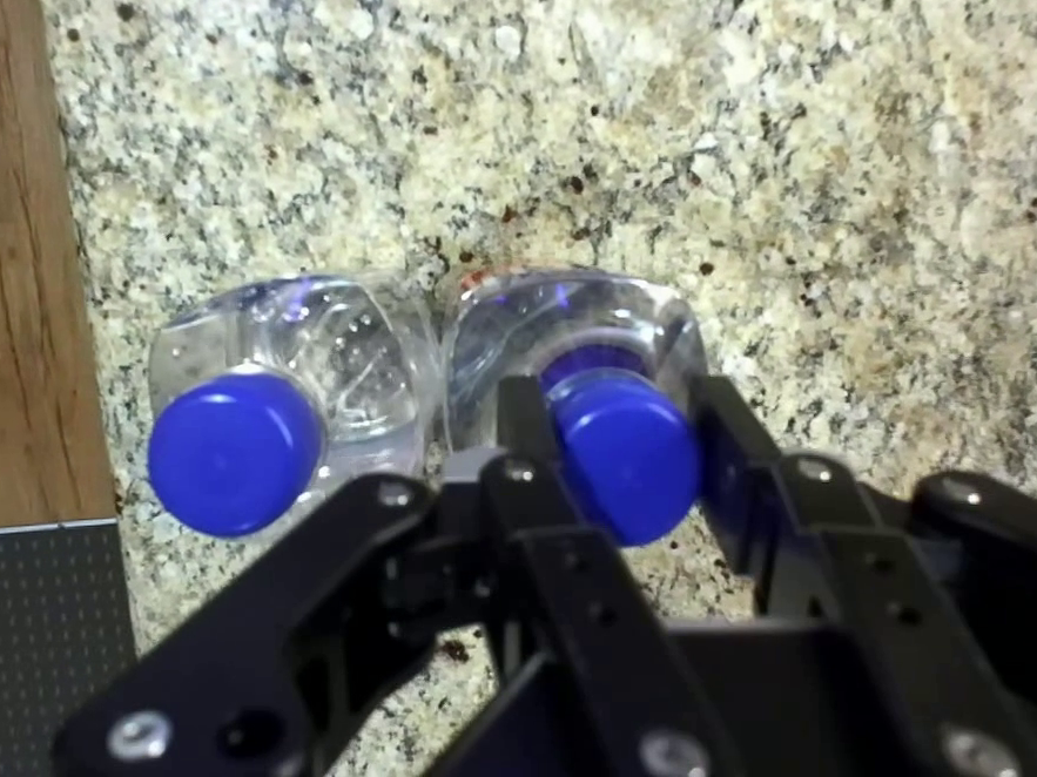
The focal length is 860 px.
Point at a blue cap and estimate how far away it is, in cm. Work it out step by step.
Position in the image: (234, 440)
Endpoints: (161, 502), (309, 403)
Apparent size = √((309 − 161)² + (502 − 403)²) = 178 px
Physical size ≈ 3.2 cm
Depth = focal length × physical size ÷ apparent size = 860 × 3.2 ÷ 178 = 15.5 cm
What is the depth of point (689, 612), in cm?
34.9
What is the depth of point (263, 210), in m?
0.332
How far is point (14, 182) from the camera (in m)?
1.176
